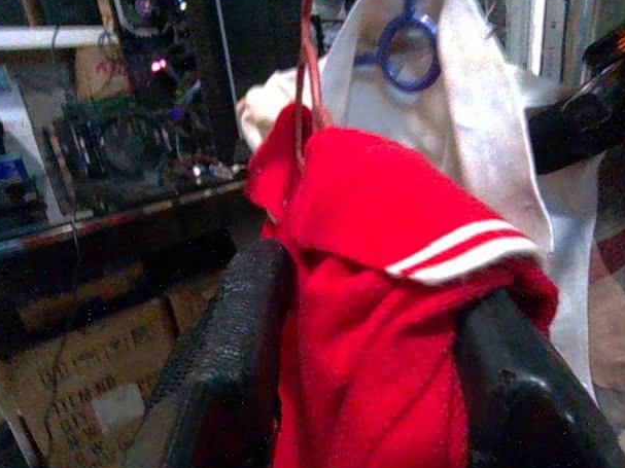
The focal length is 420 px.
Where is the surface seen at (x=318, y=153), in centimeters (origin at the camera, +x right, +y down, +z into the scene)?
(0.1, -1.8, 9.5)

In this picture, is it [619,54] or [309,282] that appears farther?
[619,54]

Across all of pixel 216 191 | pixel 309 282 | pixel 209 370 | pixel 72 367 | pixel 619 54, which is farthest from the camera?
pixel 72 367

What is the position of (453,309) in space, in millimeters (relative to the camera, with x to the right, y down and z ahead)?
(22, 12, 66)

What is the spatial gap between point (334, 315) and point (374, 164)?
0.099ft

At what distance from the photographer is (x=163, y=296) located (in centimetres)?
97.8

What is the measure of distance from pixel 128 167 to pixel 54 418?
556 millimetres

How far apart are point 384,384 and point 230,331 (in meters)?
0.026

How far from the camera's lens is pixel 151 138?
2.722 ft

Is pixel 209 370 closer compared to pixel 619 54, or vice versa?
pixel 209 370

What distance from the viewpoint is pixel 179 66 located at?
86.0 centimetres

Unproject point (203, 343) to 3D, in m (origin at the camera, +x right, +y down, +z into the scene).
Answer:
(-0.016, 0.016, 0.064)

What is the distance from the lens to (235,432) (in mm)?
62

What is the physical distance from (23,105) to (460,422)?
116.8cm

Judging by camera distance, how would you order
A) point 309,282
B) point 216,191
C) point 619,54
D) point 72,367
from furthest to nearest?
point 72,367 > point 216,191 > point 619,54 > point 309,282

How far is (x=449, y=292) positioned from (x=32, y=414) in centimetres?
106.0

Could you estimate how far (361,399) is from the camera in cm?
6.8

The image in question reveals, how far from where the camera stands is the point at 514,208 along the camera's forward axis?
169mm

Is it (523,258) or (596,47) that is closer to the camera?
(523,258)

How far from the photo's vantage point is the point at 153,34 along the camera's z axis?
2.987ft

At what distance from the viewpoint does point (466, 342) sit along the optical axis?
0.209ft

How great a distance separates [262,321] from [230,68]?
0.699 meters

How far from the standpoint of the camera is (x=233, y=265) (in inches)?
3.17
